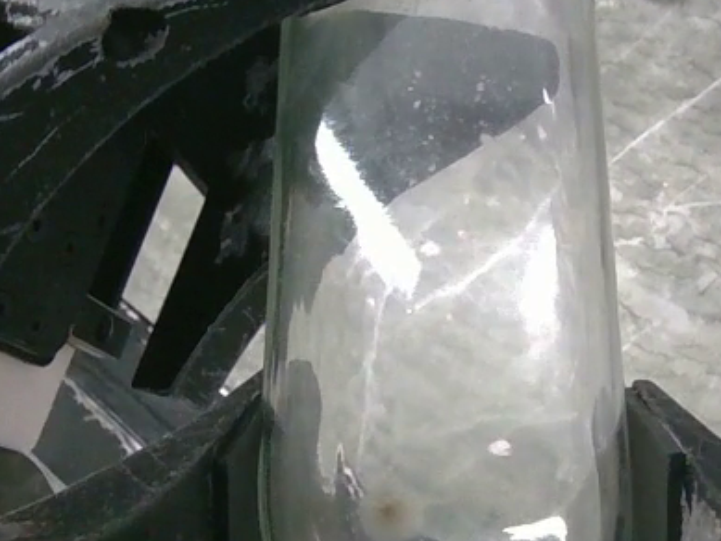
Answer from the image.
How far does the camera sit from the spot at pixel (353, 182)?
130 millimeters.
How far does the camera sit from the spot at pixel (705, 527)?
78 millimeters.
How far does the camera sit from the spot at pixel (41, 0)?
119 millimeters.
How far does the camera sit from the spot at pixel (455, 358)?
121 millimeters.
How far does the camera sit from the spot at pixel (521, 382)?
120 millimeters.
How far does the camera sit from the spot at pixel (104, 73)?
118 millimeters.
